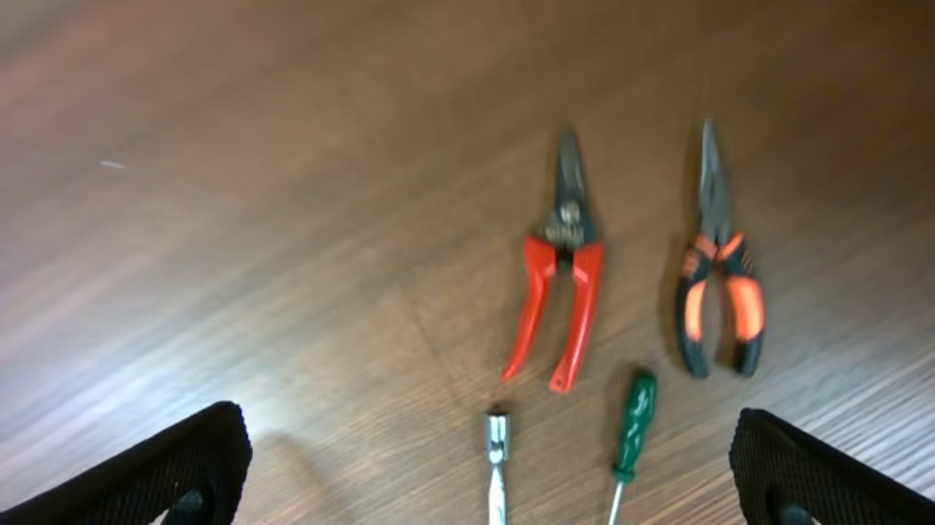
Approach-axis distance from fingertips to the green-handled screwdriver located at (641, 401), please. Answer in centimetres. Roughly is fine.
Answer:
18 cm more.
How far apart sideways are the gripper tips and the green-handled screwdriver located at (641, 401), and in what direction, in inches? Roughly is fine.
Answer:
Something like 4 in to the right.
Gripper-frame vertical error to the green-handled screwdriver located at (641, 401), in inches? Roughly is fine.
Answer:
It's 6 in down in the gripper's frame.
